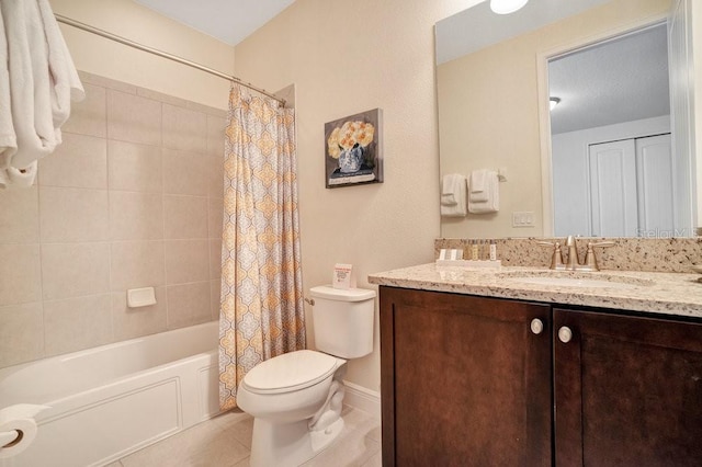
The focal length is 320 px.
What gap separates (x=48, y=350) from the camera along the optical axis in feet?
5.81

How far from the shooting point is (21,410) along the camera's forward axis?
0.84 m

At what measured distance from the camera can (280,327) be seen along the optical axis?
2.10 m

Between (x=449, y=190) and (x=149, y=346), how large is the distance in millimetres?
2108

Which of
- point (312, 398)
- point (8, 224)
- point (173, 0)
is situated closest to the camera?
point (312, 398)

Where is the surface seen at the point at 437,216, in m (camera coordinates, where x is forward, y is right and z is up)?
(1.58, 0.43, 0.08)

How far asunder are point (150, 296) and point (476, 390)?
6.86ft

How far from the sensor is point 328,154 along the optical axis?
202 cm

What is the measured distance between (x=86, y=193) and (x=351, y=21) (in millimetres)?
1906

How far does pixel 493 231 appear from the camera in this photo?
140 centimetres

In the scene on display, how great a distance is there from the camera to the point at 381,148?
1.77 meters

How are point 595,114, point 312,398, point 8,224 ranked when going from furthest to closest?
point 8,224 > point 312,398 > point 595,114

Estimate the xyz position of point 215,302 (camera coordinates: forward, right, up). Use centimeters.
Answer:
(250, -107, -54)

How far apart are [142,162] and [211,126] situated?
604 mm

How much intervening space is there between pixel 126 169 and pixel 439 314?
85.0 inches

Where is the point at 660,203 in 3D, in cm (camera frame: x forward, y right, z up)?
(107, 104, 10)

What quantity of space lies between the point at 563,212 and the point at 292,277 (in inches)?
61.8

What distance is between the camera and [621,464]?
0.70 m

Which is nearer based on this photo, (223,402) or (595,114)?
(595,114)

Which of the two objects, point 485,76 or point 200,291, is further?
point 200,291

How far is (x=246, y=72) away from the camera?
2631 mm

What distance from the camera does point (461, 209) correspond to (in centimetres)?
149
